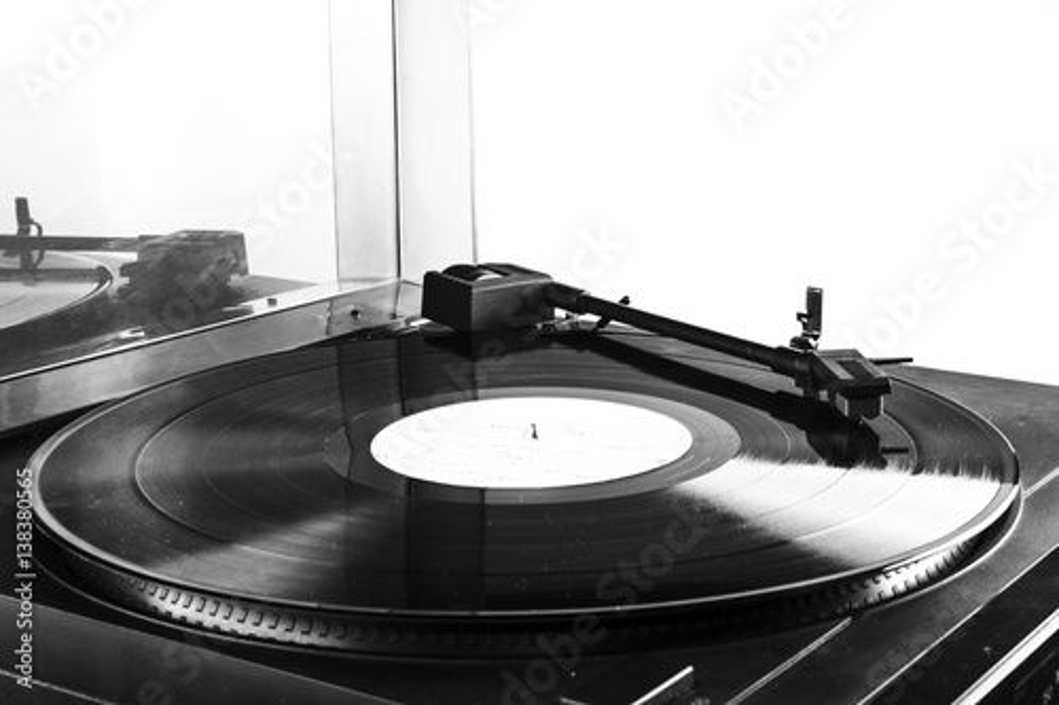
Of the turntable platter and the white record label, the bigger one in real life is the turntable platter.
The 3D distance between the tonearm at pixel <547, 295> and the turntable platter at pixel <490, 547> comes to 25.8 centimeters.
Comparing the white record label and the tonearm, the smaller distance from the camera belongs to the white record label.
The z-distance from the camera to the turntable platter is 68.0 centimeters.
